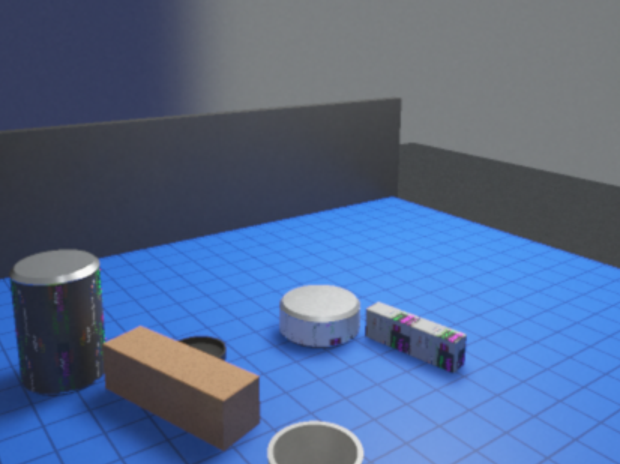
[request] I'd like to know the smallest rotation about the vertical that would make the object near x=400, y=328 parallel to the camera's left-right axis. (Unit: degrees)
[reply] 43
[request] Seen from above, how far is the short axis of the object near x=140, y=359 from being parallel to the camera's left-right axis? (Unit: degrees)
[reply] 55
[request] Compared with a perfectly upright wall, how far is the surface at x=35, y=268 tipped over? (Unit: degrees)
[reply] 90
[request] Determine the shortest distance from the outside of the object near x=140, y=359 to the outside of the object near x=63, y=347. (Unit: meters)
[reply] 0.011
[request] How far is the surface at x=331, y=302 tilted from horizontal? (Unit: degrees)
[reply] 0
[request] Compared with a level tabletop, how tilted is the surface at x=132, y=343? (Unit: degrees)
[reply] 0
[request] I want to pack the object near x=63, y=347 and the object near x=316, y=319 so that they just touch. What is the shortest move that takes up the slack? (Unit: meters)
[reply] 0.172
